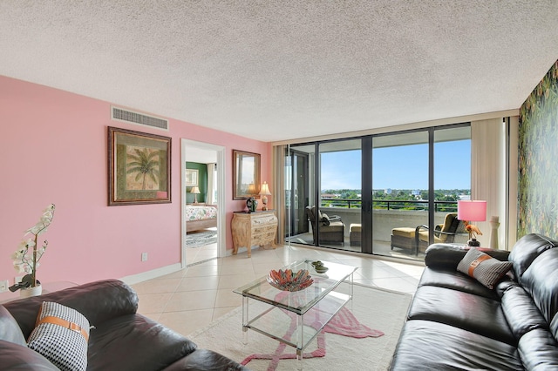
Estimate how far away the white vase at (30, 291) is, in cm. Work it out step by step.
Edges: (19, 294), (42, 289)
True size ≈ 16.6 cm
Apparent size = √((42 − 19)² + (294 − 289)²) = 24 px
Focal length ≈ 260 px
Distance from the camera = focal length × true size / apparent size = 260 × 16.6 / 24 = 179.8 cm
